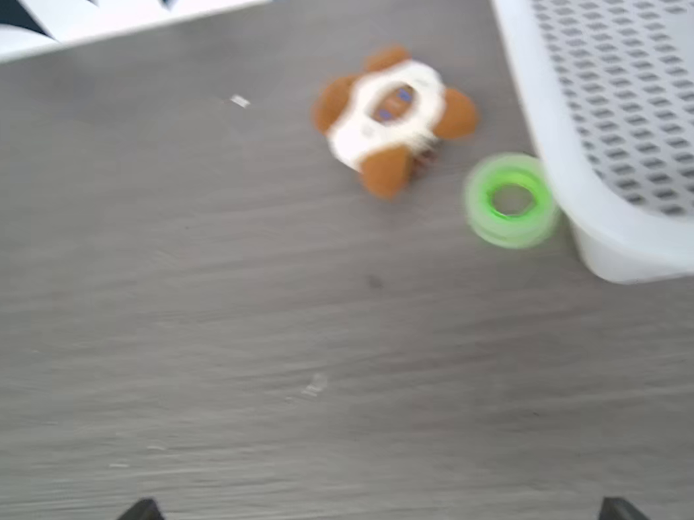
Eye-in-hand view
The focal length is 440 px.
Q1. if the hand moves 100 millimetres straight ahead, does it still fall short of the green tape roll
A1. Yes

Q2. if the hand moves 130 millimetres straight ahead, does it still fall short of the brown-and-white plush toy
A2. Yes

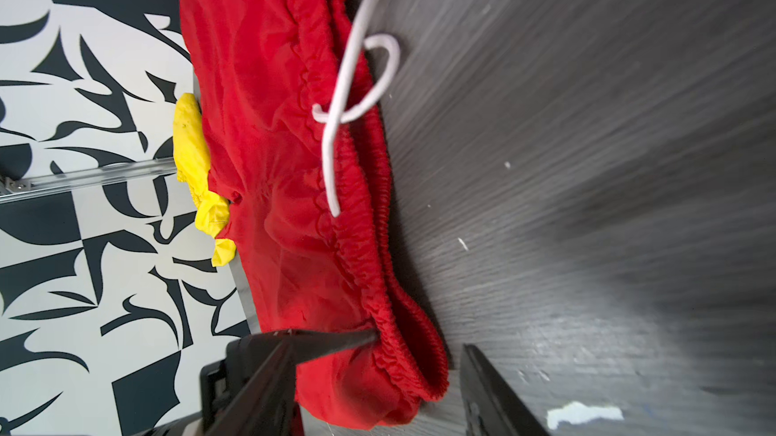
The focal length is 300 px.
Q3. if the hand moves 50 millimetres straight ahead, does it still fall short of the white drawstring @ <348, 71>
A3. Yes

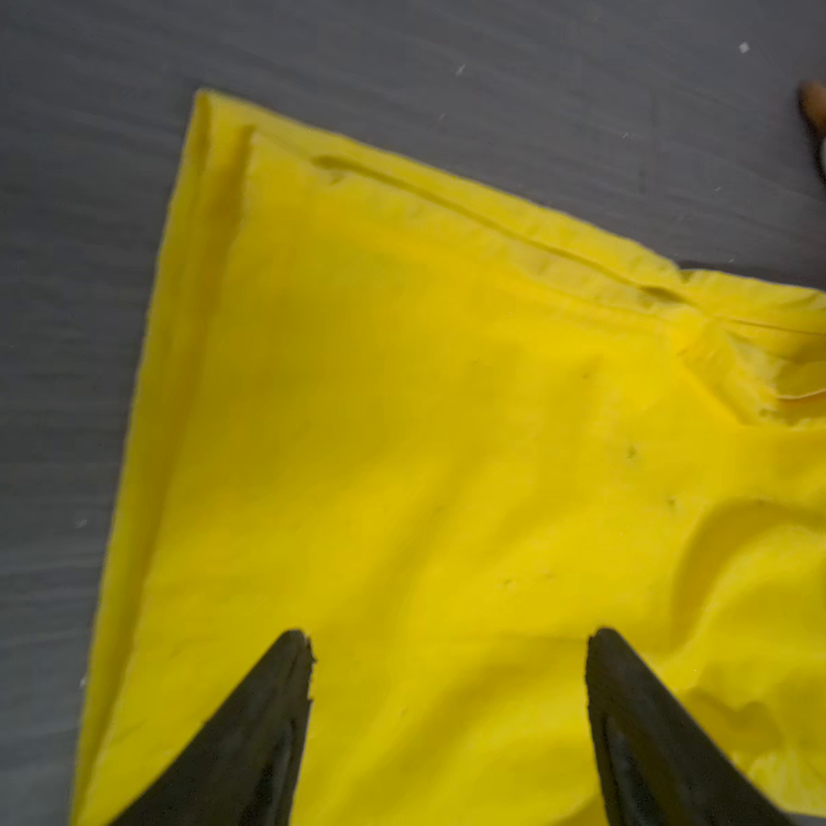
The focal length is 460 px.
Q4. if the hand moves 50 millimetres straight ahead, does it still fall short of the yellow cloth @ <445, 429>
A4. Yes

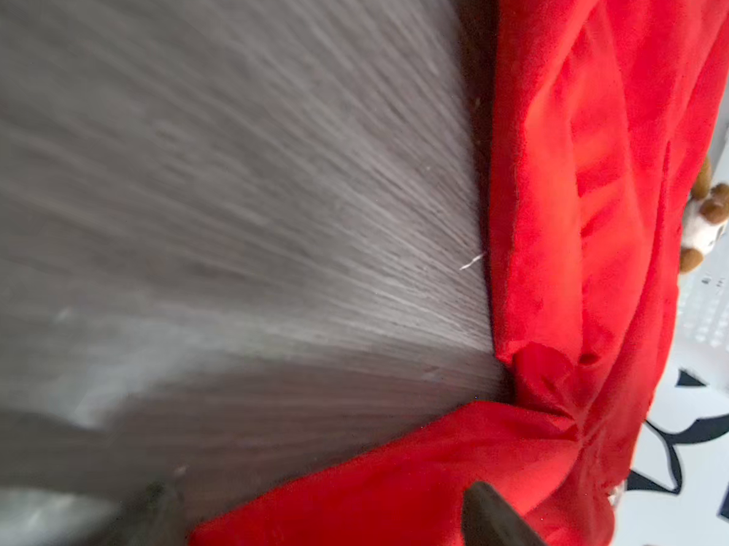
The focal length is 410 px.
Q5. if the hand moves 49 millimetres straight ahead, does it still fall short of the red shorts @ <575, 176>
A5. Yes

